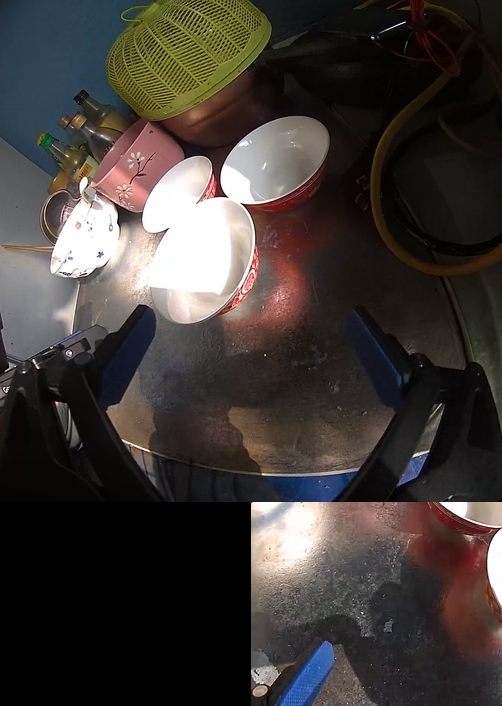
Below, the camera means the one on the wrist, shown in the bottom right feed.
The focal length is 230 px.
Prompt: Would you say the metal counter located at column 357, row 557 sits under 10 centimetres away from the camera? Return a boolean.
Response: False

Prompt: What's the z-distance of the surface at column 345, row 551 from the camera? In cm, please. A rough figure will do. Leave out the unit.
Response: 21

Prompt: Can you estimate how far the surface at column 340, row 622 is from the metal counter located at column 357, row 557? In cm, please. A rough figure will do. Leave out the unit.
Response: 6

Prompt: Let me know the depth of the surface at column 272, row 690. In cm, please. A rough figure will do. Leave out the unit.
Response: 8

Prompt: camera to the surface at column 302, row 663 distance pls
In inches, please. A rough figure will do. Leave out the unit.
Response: 4

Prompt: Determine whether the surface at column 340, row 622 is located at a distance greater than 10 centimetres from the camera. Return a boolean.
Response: True

